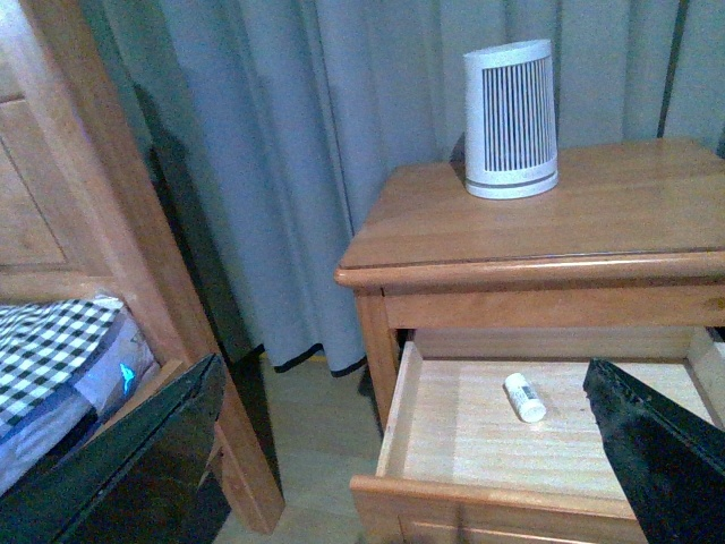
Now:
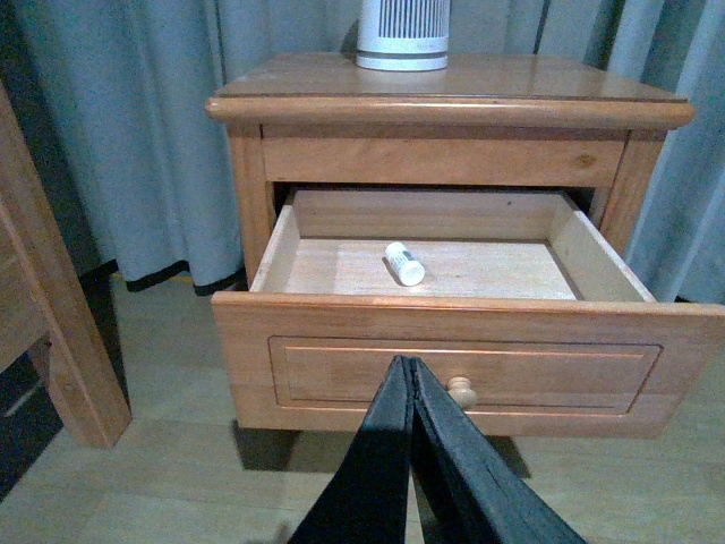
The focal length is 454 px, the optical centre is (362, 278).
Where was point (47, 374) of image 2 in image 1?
[220, 476]
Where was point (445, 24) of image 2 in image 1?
[552, 147]
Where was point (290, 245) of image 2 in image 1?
[414, 378]
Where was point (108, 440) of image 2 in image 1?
[267, 527]
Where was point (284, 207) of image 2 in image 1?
[407, 344]
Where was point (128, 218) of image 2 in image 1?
[273, 315]
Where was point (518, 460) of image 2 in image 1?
out of view
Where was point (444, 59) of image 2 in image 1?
[554, 177]
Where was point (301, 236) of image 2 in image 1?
[425, 358]
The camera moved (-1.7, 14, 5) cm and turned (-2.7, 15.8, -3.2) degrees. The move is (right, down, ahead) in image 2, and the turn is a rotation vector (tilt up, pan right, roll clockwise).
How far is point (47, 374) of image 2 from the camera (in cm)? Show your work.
In image 1: (220, 476)
Lens distortion: small
Corrected for the turn = (220, 476) rotated by (2.7, -15.8, 3.2) degrees = (58, 464)
Parallax in y = 464 − 374 = 90 px
Pixels from centre = 464 − 278 = 186 px
Depth = (focal length × move down − pixels from centre × move ahead) / parallax = (454 × 14 − 186 × 5) / 90 = (6356 − 930) / 90 = 5426 / 90 = 60.3 cm
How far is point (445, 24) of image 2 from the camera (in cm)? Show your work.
In image 1: (552, 147)
Lens distortion: small
Corrected for the turn = (552, 147) rotated by (2.7, -15.8, 3.2) degrees = (426, 141)
Parallax in y = 141 − 24 = 117 px
Pixels from centre = 141 − 278 = -137 px
Depth = (focal length × move down − pixels from centre × move ahead) / parallax = (454 × 14 − (-137) × 5) / 117 = (6356 − (-685)) / 117 = 7041 / 117 = 60.2 cm
